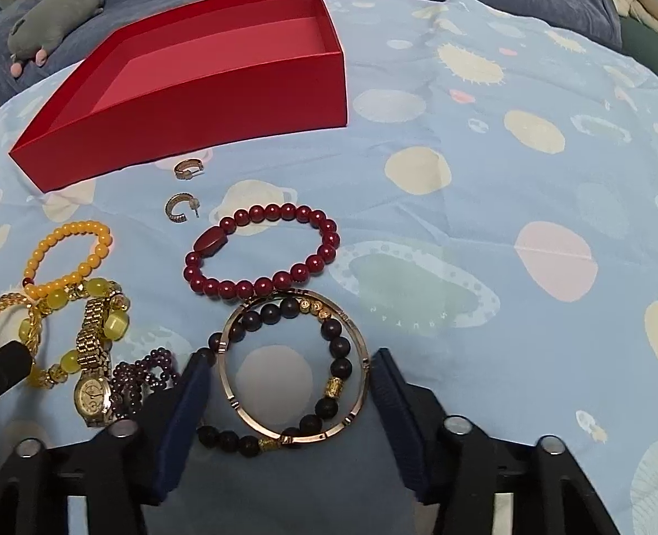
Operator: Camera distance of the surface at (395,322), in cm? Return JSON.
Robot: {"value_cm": 13.2}
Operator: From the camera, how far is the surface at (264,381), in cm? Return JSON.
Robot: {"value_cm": 12.3}
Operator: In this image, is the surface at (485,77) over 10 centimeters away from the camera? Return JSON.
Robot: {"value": true}
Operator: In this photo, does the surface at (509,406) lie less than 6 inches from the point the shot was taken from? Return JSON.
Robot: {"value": true}
